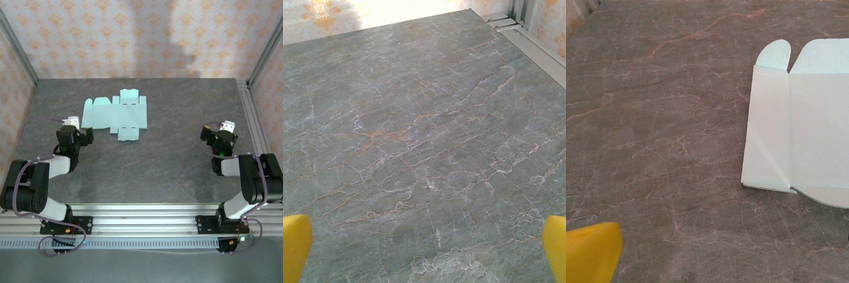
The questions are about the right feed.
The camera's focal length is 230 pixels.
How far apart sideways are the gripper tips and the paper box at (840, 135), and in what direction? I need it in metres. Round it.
right: 0.10 metres

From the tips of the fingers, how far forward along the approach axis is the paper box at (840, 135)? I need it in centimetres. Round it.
12 centimetres

